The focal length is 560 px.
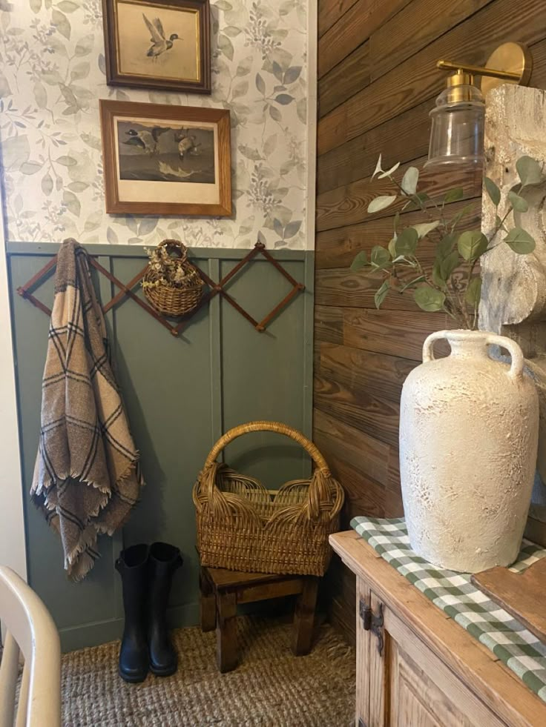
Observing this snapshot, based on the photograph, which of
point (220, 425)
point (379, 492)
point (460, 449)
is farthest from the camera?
point (220, 425)

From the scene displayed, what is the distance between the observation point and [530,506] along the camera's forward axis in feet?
3.31

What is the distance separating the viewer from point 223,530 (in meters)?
1.74

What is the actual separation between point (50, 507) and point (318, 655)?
39.4 inches

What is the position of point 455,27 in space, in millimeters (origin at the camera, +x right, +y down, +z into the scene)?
(403, -741, 1234)

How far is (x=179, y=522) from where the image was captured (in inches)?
79.2

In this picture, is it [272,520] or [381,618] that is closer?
[381,618]

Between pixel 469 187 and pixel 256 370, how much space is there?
3.40 ft

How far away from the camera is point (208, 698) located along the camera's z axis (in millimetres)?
1680

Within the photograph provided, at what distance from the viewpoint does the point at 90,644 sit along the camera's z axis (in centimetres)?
193

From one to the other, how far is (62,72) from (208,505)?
1.42 m

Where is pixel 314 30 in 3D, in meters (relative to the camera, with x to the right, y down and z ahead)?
(0.14, -1.14, 1.91)

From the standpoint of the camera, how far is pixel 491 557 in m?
0.88

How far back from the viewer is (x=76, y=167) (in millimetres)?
1774

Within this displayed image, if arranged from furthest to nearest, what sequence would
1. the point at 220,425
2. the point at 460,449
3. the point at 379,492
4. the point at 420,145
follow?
the point at 220,425, the point at 379,492, the point at 420,145, the point at 460,449

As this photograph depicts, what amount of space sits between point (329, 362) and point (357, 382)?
0.22 metres

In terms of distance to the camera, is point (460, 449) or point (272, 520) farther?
point (272, 520)

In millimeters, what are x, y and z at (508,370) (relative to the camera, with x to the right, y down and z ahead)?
(356, 11, 847)

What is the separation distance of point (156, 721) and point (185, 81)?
1954mm

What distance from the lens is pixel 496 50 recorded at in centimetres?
109

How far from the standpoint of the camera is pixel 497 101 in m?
0.92

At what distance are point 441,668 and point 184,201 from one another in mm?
1552

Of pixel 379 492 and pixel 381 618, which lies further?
pixel 379 492
